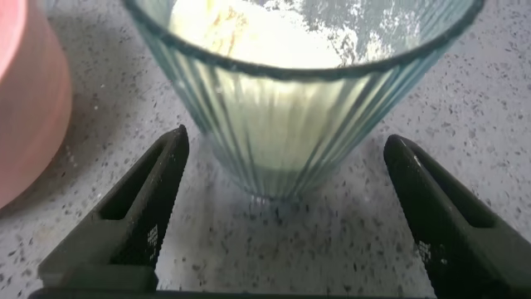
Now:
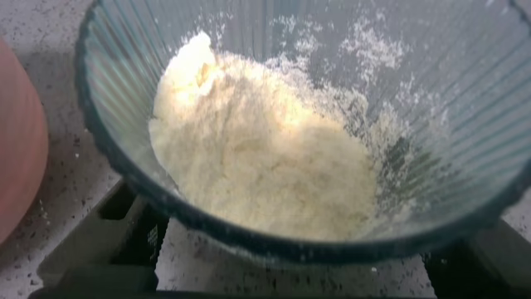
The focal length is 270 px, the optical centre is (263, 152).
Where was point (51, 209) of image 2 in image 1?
[77, 153]
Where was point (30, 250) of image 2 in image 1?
[62, 188]
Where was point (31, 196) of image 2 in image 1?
[61, 135]
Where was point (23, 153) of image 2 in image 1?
[53, 92]
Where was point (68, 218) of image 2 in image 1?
[92, 160]
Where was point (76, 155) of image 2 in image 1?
[95, 107]
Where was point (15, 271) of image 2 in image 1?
[51, 203]
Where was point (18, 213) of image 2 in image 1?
[52, 148]
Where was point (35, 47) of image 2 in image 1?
[49, 13]
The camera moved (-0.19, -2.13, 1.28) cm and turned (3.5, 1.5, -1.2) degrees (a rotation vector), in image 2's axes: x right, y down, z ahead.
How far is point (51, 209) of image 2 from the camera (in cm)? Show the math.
Match in image 1: (77, 153)
Lens distortion: small
Without the rotation = (77, 153) rotated by (-3.5, -1.5, 1.2) degrees = (66, 166)
Shift in y = 166 - 209 = -43 px
Pixels from centre = 166 - 152 = 14 px
Depth = (focal length * move down - pixels from centre * move ahead) / shift = (270 * (-2.13) - 14 * 1.28) / (-43) = (-575.1 - 17.92) / (-43) = -593.02 / (-43) = 13.8 cm
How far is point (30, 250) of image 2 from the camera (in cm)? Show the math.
Match in image 1: (62, 188)
Lens distortion: small
Without the rotation = (62, 188) rotated by (-3.5, -1.5, 1.2) degrees = (48, 201)
Shift in y = 201 - 250 = -49 px
Pixels from centre = 201 - 152 = 49 px
Depth = (focal length * move down - pixels from centre * move ahead) / shift = (270 * (-2.13) - 49 * 1.28) / (-49) = (-575.1 - 62.72) / (-49) = -637.82 / (-49) = 13.0 cm
